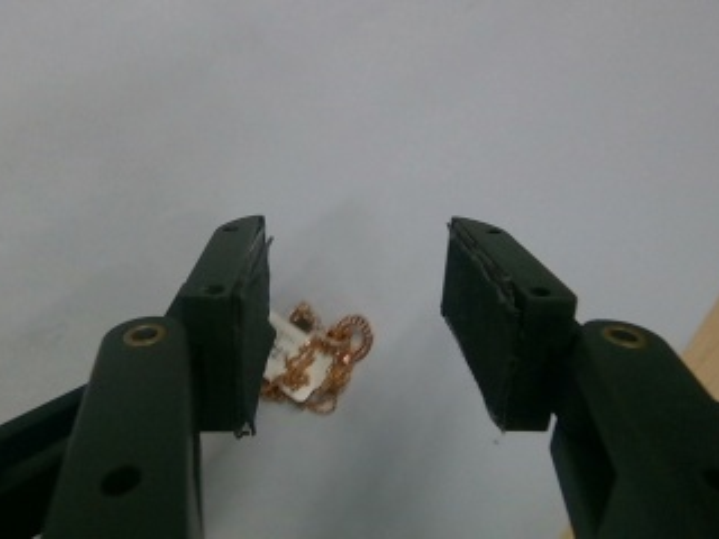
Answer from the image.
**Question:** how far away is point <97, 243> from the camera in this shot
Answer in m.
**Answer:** It's about 0.126 metres away.

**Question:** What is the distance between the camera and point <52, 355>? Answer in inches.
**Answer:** About 4.5 inches from the camera.

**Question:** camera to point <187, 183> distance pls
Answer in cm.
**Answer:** It's about 13.9 centimetres away.

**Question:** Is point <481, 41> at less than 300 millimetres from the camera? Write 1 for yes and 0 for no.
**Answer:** 1

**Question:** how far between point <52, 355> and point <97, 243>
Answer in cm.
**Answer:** Roughly 3.1 centimetres in a straight line.

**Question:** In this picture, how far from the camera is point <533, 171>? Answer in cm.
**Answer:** 17.3 centimetres from the camera.

